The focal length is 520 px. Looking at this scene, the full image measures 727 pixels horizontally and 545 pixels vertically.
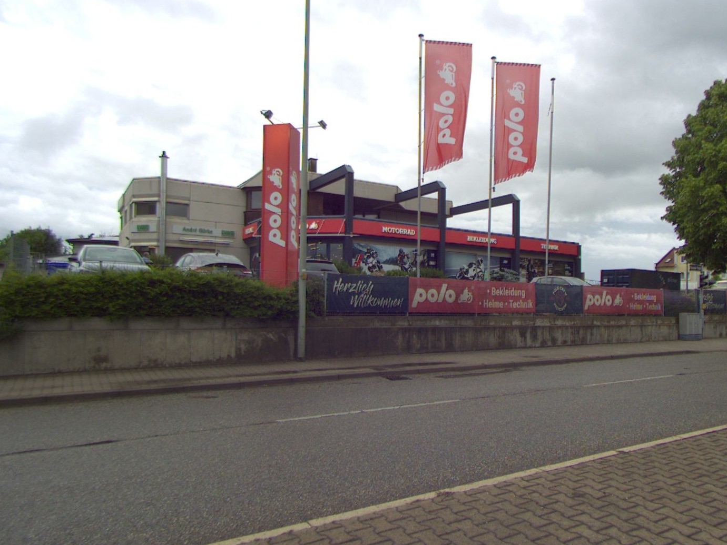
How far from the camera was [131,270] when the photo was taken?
11023 millimetres

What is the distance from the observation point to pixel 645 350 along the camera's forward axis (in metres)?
15.9

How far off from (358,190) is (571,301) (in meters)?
23.3

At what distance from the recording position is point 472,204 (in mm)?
43087

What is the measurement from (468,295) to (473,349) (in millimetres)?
1723

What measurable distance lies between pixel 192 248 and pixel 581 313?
25.7 m

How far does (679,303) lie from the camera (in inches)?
842

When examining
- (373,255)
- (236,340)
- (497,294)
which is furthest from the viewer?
(373,255)

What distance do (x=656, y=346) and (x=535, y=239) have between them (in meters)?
24.5

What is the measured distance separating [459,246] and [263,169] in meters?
25.1

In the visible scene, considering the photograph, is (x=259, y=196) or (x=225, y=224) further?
(x=225, y=224)

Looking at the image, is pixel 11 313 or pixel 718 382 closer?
pixel 718 382

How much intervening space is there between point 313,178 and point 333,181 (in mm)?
2311

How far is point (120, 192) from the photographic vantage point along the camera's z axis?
3824 cm

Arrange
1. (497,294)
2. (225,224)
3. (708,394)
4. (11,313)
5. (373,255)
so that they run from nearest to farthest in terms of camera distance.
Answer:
(708,394) → (11,313) → (497,294) → (373,255) → (225,224)

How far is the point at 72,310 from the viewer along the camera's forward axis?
1036 cm

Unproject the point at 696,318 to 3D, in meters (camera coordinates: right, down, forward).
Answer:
(13.92, 1.85, 21.15)

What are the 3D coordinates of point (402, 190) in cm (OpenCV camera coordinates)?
(297, -587, 3896)

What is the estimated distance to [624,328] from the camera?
62.7 ft

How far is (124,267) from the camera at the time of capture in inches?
439

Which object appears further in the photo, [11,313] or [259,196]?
[259,196]

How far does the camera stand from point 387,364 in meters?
13.8

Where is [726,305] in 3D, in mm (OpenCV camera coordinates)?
(16857, 1466, 23449)
